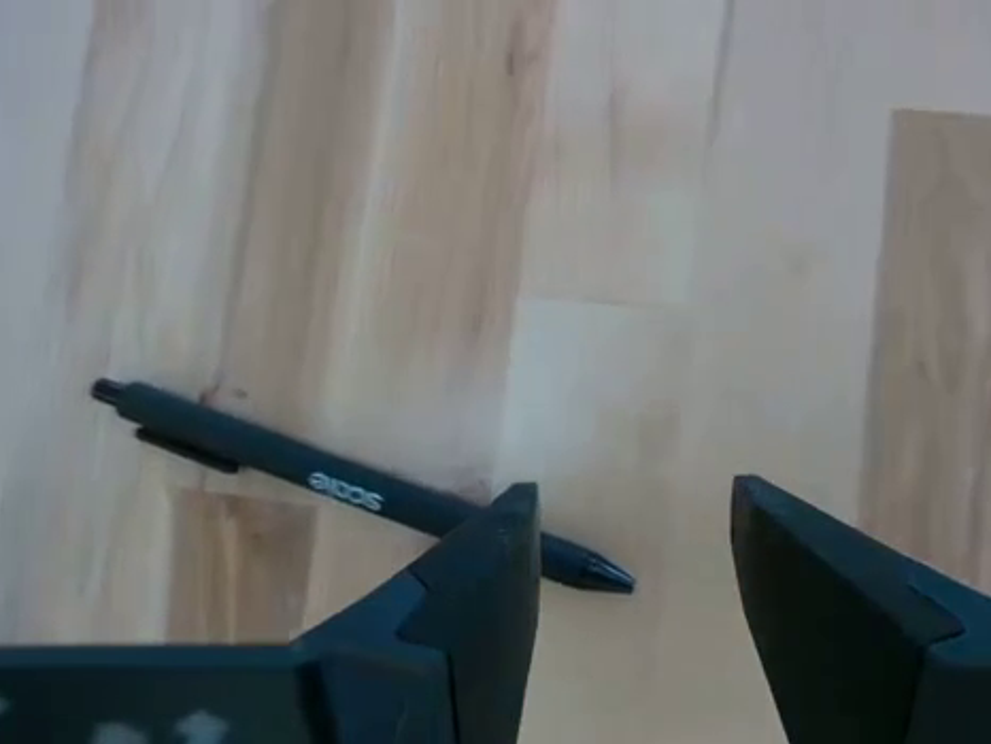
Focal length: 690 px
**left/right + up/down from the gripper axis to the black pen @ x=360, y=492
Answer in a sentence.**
The sideways and vertical offset from the gripper's axis to the black pen @ x=360, y=492 is 0.060 metres left and 0.024 metres down.

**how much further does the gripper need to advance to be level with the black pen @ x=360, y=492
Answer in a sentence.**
Ignoring sideways offset, the black pen @ x=360, y=492 is ahead of the fingertips along the tool axis by 0.050 metres.

